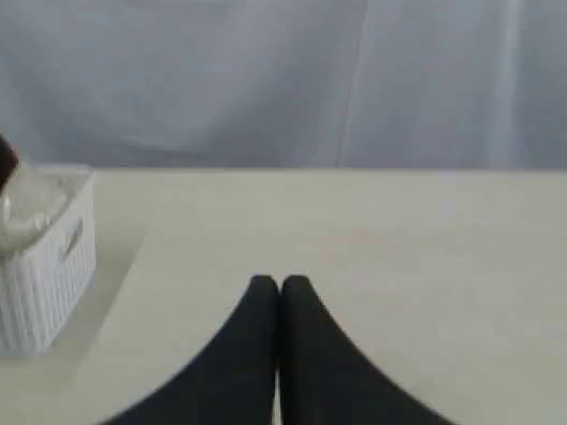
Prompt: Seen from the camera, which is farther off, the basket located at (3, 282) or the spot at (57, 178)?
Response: The spot at (57, 178)

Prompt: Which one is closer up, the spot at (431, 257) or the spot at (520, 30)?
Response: The spot at (431, 257)

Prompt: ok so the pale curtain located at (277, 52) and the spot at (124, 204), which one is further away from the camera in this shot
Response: The pale curtain located at (277, 52)

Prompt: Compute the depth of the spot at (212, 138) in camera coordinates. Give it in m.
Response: Approximately 0.951 m

